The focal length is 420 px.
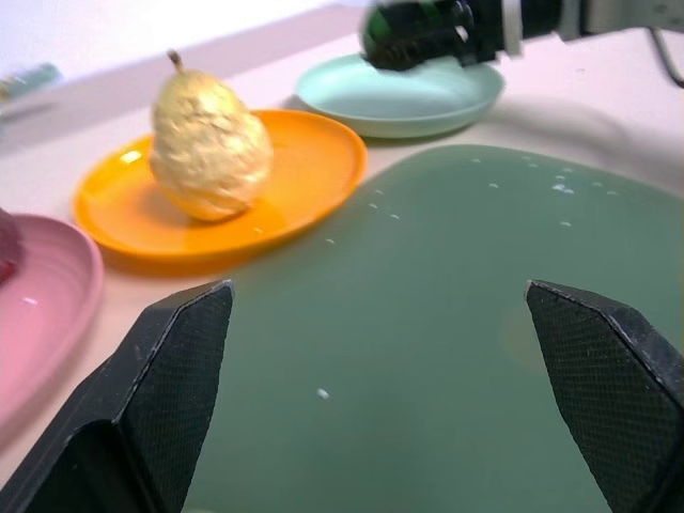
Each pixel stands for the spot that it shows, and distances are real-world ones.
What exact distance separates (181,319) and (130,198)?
0.252m

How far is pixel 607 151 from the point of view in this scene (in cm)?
30.7

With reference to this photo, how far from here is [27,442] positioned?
6.31 inches

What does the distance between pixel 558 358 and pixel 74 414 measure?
87mm

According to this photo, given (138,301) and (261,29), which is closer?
(138,301)

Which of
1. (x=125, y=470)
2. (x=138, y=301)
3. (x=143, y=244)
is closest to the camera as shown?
(x=125, y=470)

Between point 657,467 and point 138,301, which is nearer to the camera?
point 657,467

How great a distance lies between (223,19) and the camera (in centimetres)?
69.4

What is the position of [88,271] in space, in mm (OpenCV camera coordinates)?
(-133, 8, 222)

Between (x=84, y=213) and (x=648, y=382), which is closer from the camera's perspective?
(x=648, y=382)

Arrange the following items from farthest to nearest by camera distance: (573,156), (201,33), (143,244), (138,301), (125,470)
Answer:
(201,33) > (573,156) > (143,244) > (138,301) > (125,470)

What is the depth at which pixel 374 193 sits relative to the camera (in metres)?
0.280

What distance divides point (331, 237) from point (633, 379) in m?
0.189

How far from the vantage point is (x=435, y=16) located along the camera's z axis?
29.0cm

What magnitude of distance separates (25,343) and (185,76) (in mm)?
157

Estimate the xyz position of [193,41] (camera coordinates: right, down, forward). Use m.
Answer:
(-0.233, -0.343, 0.670)

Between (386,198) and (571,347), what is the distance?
0.200 meters

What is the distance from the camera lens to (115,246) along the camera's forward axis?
0.745 ft

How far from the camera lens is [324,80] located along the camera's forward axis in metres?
0.438

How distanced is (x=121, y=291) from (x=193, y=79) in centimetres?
12.1

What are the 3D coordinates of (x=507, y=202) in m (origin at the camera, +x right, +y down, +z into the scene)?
(0.103, -0.033, 0.260)

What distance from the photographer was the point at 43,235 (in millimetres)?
245

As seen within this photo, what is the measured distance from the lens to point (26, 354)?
0.618ft
